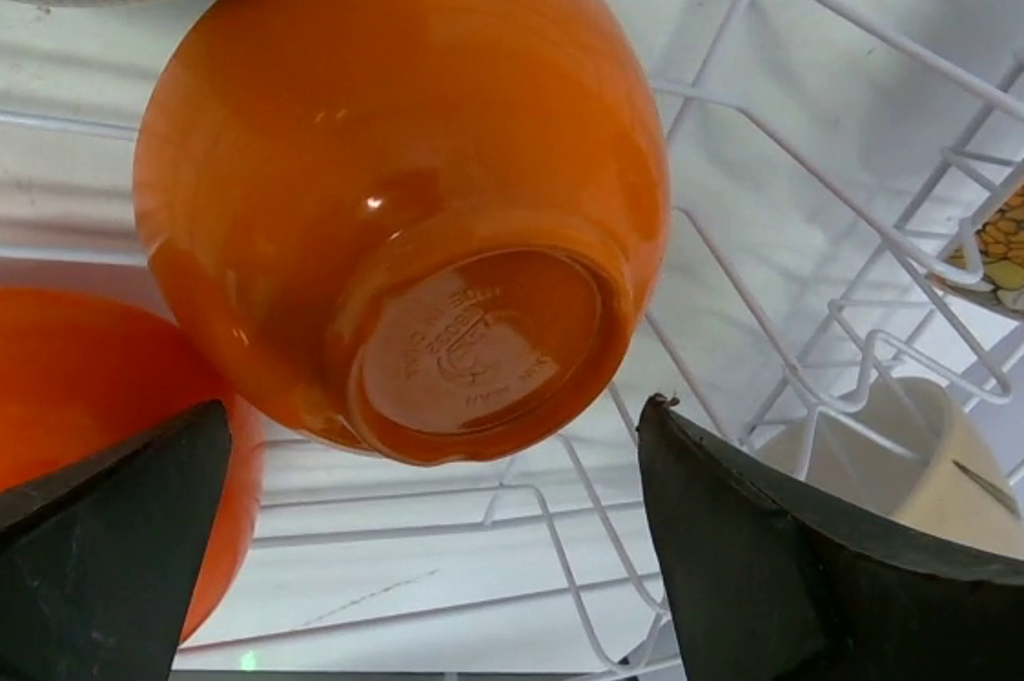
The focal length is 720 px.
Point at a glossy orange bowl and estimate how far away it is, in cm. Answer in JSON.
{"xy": [401, 172], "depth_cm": 10.3}
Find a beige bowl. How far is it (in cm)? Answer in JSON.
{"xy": [953, 498], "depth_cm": 19.1}
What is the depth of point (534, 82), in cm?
10.9
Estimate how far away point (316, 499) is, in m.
0.261
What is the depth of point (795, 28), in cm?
20.0
